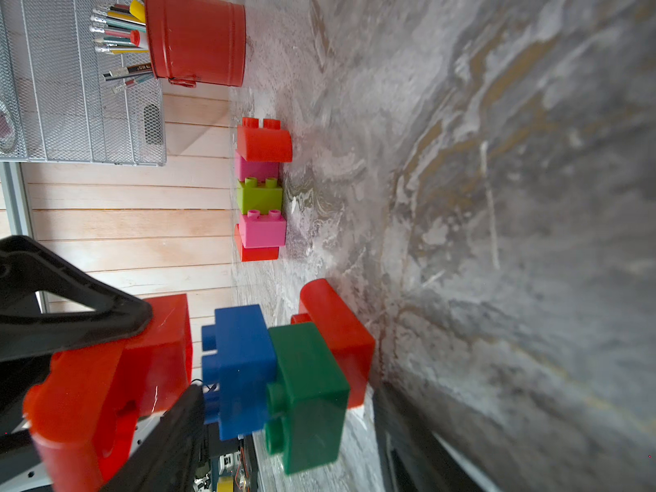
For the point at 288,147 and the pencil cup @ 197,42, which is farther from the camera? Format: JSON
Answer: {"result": "pencil cup @ 197,42"}
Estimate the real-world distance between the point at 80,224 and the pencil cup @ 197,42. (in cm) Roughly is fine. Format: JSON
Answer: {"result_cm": 48}
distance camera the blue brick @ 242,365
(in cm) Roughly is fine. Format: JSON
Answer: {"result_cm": 8}
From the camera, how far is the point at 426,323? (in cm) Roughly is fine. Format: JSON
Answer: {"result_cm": 8}
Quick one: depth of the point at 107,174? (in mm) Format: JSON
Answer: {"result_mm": 527}
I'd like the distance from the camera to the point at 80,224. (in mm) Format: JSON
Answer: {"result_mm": 532}
